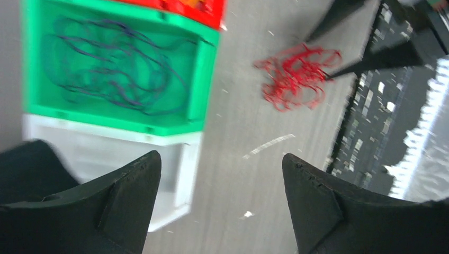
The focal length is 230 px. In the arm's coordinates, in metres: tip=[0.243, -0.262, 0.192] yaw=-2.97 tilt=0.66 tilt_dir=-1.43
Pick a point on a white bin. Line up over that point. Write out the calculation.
White bin: pixel (96, 148)
Where the gripper would land: (219, 114)
Offset right in the image ≈ -0.174 m
Offset up in the image ≈ -0.046 m
Image right, in the arm's axes = (cos(yaw), sin(yaw)) = (cos(-2.97), sin(-2.97)) = (-0.985, -0.171)
Image up, in the arm's axes = (-sin(yaw), cos(yaw)) = (0.171, -0.985)
Move = offset right × image right + offset up × image up = -0.174 × (-0.985, -0.171) + (-0.046) × (0.171, -0.985) = (0.164, 0.075) m
Target = tip + move = (0.243, -0.262) + (0.164, 0.075) = (0.407, -0.187) m
Length of the move = √(0.164² + 0.075²) = 0.180 m
Lined up already (within 0.02 m)? 0.180 ≥ 0.02, so no
